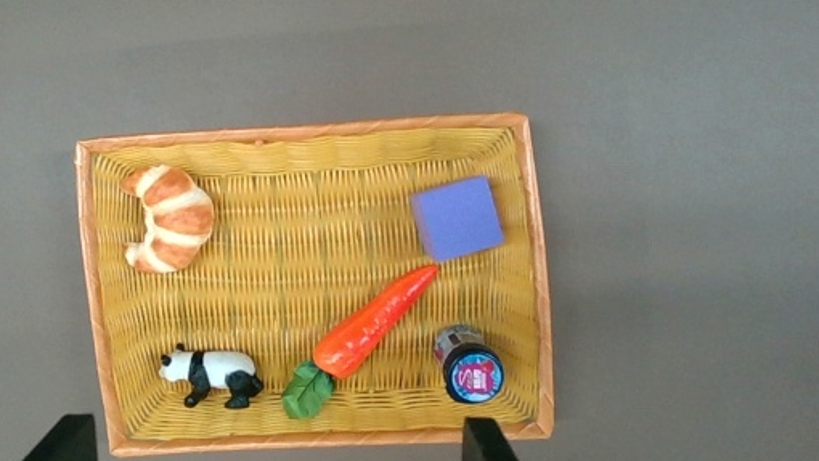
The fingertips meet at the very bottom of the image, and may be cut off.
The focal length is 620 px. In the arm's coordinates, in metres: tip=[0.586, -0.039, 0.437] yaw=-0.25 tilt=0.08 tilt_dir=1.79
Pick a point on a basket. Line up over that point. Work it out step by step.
Basket: pixel (315, 232)
Going straight down, the gripper lands at: (326, 277)
Error right in the picture ≈ -0.009 m
Error up in the picture ≈ 0.044 m
Picture right, in the arm's axes = (cos(yaw), sin(yaw)) = (cos(-0.25), sin(-0.25)) = (0.969, -0.247)
Picture up, in the arm's axes = (-sin(yaw), cos(yaw)) = (0.247, 0.969)
Move = error right · picture right + error up · picture up = -0.009 · (0.969, -0.247) + 0.044 · (0.247, 0.969) = (0.002, 0.045) m
New position = tip + move = (0.586, -0.039) + (0.002, 0.045) = (0.588, 0.006) m
Length of the move = √(0.002² + 0.045²) = 0.045 m
Lined up already (within 0.02 m)? 0.045 ≥ 0.02, so no
